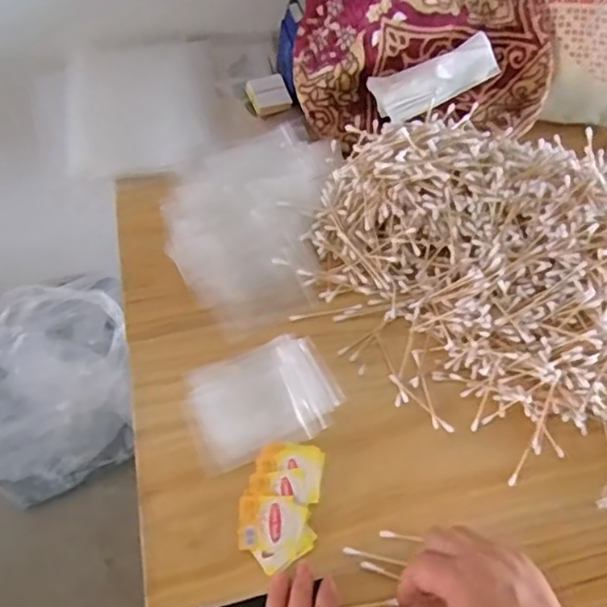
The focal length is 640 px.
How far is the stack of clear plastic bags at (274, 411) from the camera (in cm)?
55.7
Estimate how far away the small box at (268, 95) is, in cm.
74.8
